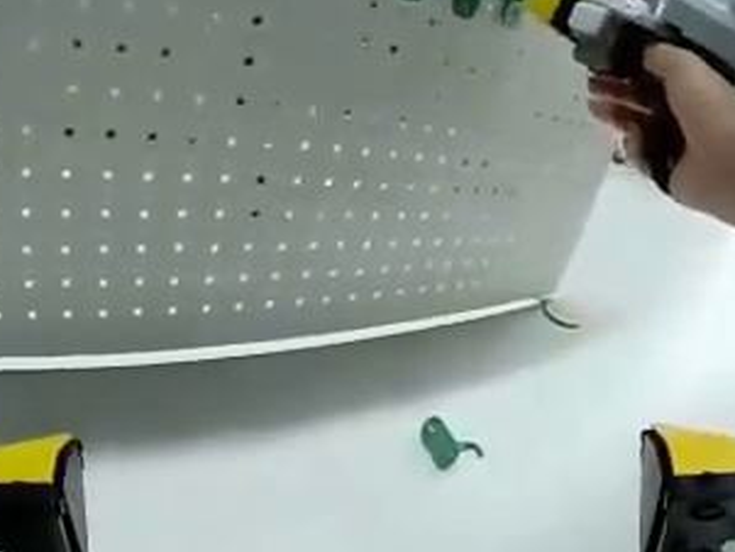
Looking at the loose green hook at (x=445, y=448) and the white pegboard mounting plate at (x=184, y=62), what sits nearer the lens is the white pegboard mounting plate.
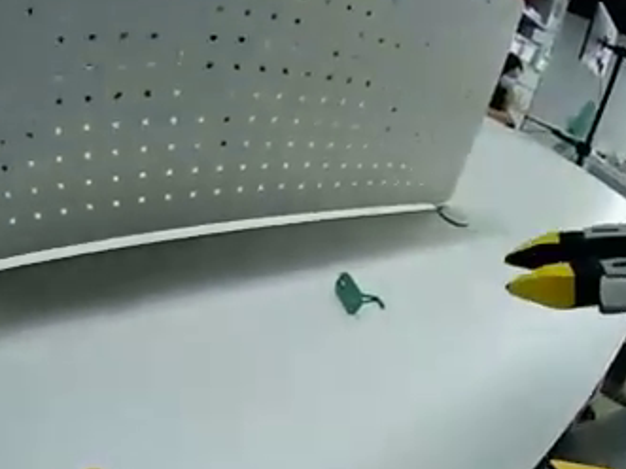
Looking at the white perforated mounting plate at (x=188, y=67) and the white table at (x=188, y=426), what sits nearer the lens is the white table.
